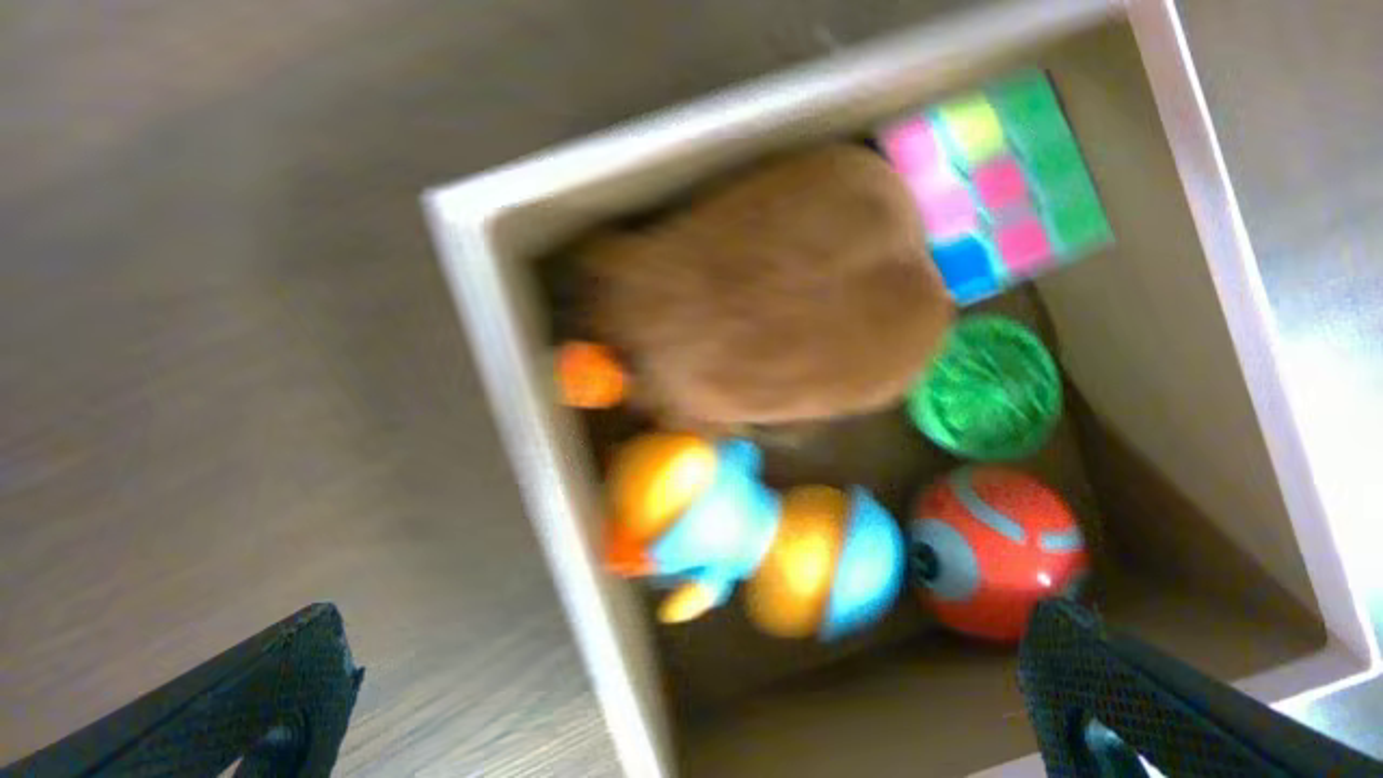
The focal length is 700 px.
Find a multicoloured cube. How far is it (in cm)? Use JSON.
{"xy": [982, 152], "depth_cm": 21.6}
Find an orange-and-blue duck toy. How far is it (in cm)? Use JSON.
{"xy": [707, 532], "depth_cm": 21.9}
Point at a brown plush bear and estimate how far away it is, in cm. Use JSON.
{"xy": [770, 305], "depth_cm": 19.2}
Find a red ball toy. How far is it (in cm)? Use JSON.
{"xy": [997, 541], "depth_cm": 23.3}
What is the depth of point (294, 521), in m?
0.27
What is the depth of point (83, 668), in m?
0.27
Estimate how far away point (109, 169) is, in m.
0.27
